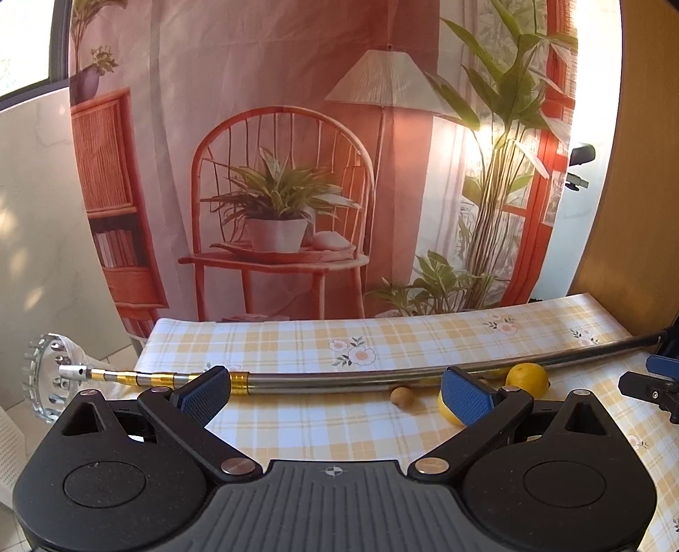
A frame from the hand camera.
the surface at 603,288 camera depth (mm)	605
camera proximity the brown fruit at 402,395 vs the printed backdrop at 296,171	brown fruit
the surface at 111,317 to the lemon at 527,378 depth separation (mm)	626
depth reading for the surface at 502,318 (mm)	549
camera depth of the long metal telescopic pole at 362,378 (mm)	390
